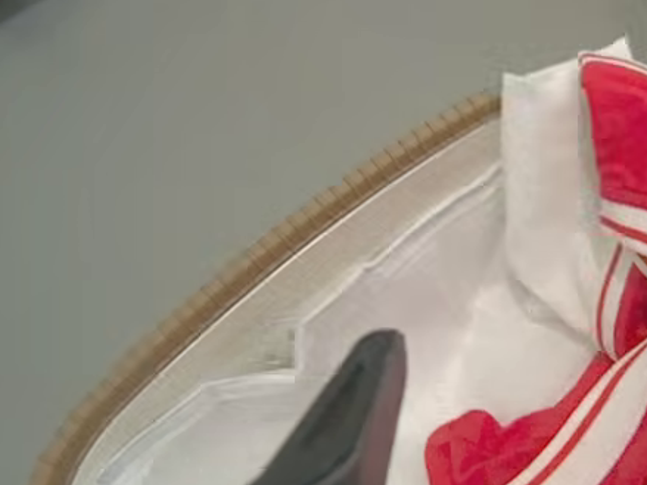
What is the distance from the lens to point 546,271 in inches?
12.11

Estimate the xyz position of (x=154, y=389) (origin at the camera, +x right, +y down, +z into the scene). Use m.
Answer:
(-0.061, 0.055, 0.288)

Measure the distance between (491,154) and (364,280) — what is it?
0.256 feet

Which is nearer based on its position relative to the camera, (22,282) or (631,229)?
(631,229)

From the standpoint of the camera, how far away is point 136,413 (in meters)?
0.286

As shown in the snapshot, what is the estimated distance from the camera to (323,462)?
0.082 m

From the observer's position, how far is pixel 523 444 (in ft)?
0.966

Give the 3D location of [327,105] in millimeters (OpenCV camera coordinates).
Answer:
(6, -91, 507)

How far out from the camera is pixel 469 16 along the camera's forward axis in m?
0.513

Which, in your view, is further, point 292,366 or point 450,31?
point 450,31

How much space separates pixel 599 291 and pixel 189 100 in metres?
0.341

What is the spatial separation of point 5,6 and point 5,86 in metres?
0.075

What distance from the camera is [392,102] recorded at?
1.625 feet

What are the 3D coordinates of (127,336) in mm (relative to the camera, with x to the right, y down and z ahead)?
(-111, 57, 465)

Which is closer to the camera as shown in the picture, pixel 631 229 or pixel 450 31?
pixel 631 229

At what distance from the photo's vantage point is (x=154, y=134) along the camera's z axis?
530 mm

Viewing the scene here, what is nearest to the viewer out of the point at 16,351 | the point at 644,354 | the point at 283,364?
the point at 644,354

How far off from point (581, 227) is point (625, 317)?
4.1 cm

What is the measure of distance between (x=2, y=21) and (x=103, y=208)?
0.194 meters

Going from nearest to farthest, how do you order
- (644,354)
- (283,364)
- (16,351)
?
1. (644,354)
2. (283,364)
3. (16,351)

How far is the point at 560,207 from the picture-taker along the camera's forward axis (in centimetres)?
28.4

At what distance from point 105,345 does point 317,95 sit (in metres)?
0.208

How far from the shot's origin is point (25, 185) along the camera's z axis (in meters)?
0.537
